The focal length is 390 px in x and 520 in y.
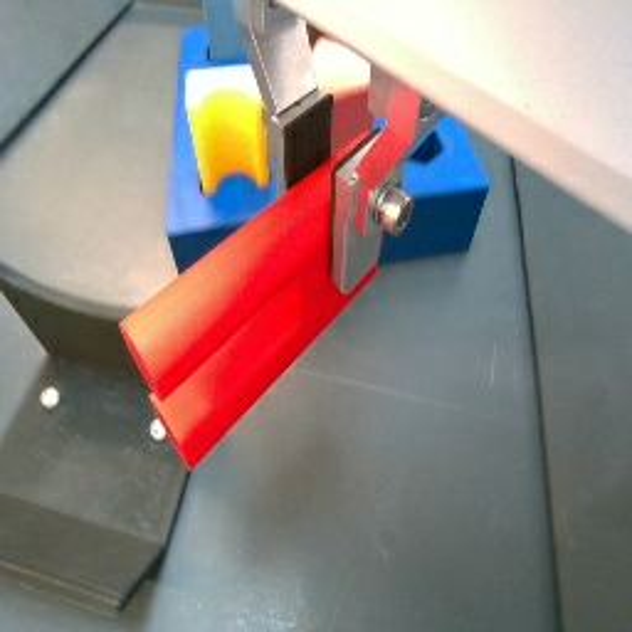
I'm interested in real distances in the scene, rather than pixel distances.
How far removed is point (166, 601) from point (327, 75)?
24.8cm

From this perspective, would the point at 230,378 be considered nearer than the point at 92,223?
Yes

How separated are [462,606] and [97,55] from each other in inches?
21.96

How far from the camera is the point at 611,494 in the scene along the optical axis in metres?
0.194

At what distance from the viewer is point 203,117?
24.4cm

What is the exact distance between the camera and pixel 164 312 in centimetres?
10.3

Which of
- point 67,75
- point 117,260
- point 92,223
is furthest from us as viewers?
point 67,75

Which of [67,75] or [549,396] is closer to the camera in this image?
[549,396]

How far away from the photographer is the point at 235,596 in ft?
0.660

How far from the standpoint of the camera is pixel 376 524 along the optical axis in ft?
0.712

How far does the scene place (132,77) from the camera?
0.442 metres

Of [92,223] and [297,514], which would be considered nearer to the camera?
[297,514]

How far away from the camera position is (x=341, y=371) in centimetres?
26.3

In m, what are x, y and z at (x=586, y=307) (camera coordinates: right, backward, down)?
(0.178, -0.245, -0.004)

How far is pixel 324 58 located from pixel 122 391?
21.2 centimetres

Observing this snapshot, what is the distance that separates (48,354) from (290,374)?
0.548ft

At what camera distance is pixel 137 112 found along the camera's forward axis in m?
0.409

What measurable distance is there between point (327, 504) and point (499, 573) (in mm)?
96

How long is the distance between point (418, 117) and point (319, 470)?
175 mm

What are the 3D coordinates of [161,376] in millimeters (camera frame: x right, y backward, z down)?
(-38, -100, 12)

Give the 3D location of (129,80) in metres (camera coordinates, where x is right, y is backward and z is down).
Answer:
(-0.206, -0.439, -0.203)

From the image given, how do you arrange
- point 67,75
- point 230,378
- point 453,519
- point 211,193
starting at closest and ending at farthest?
point 230,378, point 453,519, point 211,193, point 67,75

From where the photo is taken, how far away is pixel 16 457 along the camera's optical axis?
9.03 inches
